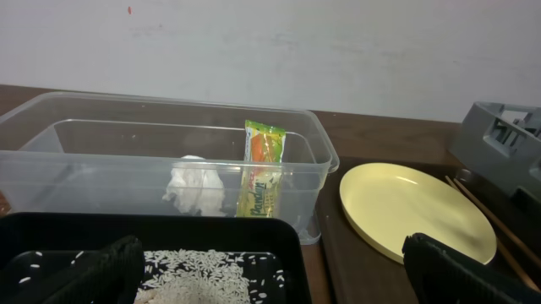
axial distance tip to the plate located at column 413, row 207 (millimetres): 230
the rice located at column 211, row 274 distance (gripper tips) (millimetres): 185
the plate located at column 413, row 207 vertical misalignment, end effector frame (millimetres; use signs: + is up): -158
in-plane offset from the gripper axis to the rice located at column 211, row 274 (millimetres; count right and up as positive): [-56, -141]
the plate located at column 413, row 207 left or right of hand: right
